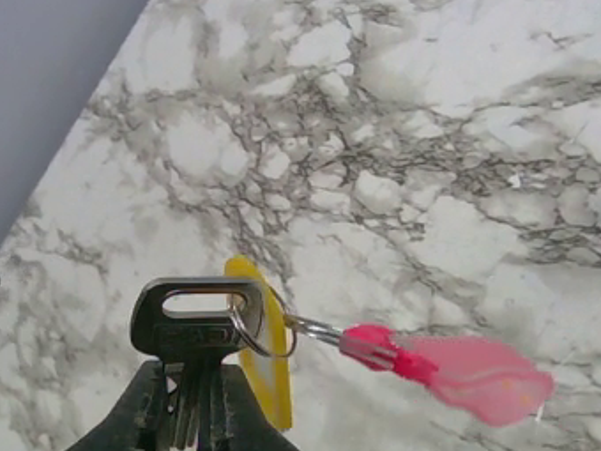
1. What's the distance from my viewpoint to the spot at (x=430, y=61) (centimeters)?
46.0 cm
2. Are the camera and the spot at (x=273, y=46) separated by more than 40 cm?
yes
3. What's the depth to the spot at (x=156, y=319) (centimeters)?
13.0 cm
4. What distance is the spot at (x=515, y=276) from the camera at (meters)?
0.364 m
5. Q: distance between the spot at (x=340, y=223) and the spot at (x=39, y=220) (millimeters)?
346 mm
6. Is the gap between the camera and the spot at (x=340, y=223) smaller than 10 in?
no
